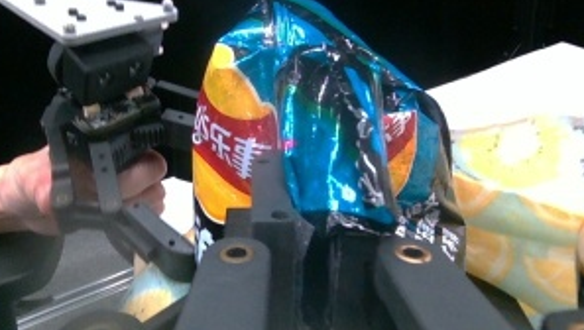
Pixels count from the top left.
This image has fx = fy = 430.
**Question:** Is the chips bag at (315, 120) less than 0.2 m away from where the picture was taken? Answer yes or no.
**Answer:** yes

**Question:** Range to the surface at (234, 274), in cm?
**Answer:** That's 6.3 cm.

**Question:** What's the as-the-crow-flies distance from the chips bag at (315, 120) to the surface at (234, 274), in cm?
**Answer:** It comes to 4.3 cm.

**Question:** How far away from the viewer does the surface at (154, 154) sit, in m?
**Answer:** About 0.269 m.

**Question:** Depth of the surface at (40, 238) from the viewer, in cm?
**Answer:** That's 32.5 cm.

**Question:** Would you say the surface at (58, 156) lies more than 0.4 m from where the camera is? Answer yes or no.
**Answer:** no

